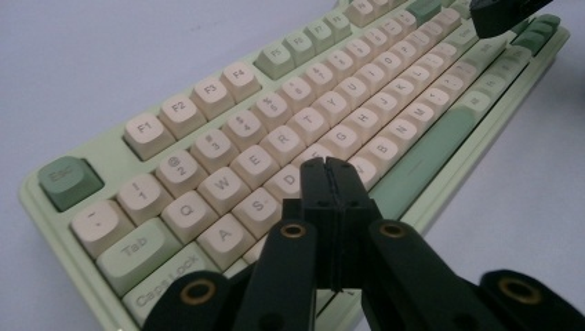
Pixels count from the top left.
Give me the range from the camera to the spot at x=240, y=211. [centimeters]
Answer: Around 12.9 centimetres
How much more remote from the camera is the spot at x=432, y=68 than the spot at x=76, y=262, in centimeters?
Answer: Around 7.7 centimetres
Where along the depth axis is the spot at x=43, y=225, counting from the camera, in centimeters?
Answer: Around 12.2 centimetres
